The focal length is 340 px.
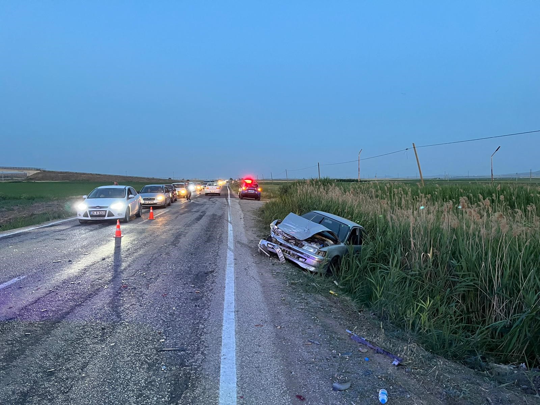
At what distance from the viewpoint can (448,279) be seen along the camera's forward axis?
5.59 m

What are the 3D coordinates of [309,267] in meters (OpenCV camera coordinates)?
(0.87, 1.42, 7.39)

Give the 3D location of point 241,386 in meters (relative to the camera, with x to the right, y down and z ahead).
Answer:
(-0.26, 1.69, 3.11)

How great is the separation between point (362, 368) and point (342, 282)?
3.30 meters

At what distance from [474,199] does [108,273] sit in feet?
35.8

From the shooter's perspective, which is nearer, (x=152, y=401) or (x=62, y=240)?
(x=152, y=401)

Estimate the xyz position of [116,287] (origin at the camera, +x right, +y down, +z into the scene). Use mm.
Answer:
(-2648, 1471, 5832)

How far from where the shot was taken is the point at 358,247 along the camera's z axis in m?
7.93

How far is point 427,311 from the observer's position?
15.8 feet

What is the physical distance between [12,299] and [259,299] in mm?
3745

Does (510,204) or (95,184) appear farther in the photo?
(95,184)

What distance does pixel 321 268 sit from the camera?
7254mm

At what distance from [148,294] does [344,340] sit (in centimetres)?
325

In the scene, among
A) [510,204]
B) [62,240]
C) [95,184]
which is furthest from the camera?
[95,184]

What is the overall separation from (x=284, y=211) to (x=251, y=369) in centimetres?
1291

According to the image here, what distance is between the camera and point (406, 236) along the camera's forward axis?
689 centimetres

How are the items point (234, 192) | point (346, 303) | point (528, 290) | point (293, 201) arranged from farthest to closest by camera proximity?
point (234, 192), point (293, 201), point (346, 303), point (528, 290)

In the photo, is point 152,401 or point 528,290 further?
point 528,290

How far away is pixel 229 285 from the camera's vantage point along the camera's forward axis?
6285 millimetres

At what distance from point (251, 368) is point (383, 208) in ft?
24.1

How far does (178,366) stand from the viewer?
3.40 meters

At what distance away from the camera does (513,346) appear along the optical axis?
438cm

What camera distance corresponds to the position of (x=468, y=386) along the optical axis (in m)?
3.31
